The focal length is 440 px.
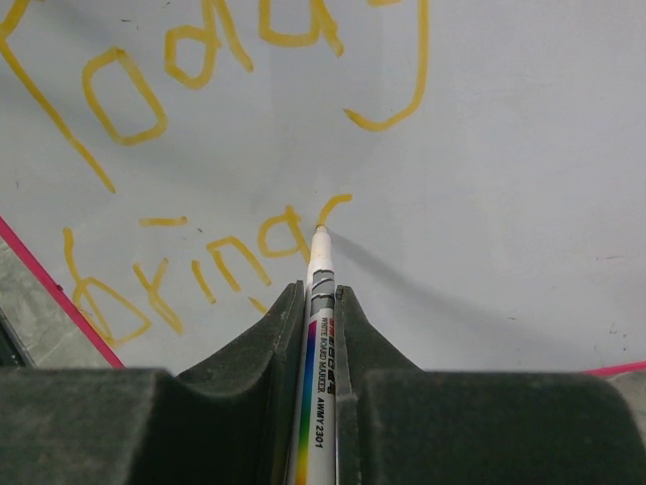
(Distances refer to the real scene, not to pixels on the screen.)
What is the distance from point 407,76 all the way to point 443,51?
1.4 centimetres

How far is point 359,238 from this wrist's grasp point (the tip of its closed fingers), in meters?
0.045

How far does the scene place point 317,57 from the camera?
14.5 cm

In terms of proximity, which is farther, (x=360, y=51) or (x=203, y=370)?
(x=360, y=51)

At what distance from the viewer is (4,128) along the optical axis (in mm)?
173

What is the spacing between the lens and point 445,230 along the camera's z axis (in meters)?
0.180

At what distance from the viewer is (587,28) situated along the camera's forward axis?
0.131 meters

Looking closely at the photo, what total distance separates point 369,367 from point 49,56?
6.06 inches

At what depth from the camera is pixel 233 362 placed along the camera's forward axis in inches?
3.30

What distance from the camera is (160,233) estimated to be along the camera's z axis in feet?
0.643

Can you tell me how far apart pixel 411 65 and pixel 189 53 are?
75 millimetres

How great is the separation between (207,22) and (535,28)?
104 mm

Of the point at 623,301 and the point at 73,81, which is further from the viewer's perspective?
the point at 623,301

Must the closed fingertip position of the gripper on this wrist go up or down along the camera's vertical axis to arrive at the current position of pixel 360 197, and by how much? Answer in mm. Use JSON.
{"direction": "up", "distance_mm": 36}

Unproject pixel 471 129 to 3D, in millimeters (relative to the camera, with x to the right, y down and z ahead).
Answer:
(53, -40, 154)

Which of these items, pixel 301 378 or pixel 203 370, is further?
pixel 301 378

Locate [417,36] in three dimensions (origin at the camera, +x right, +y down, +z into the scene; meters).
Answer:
(0.030, -0.066, 0.138)

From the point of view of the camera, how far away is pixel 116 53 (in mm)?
151

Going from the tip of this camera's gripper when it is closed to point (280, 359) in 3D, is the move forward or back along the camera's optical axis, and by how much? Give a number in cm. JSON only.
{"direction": "back", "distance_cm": 6.2}

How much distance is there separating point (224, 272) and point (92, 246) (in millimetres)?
61

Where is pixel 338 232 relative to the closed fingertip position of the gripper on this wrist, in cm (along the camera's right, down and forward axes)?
(0.7, -2.2, 3.7)

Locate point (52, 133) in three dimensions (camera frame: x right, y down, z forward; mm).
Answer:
(-105, -42, 172)

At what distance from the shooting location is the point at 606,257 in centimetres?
18.0

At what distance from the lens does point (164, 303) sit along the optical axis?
222mm

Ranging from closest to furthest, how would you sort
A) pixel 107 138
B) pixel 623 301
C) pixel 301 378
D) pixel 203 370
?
pixel 203 370 < pixel 301 378 < pixel 107 138 < pixel 623 301

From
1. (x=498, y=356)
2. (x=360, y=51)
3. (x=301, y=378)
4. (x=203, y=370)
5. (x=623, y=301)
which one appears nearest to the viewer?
(x=203, y=370)

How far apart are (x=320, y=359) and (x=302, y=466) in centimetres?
2.9
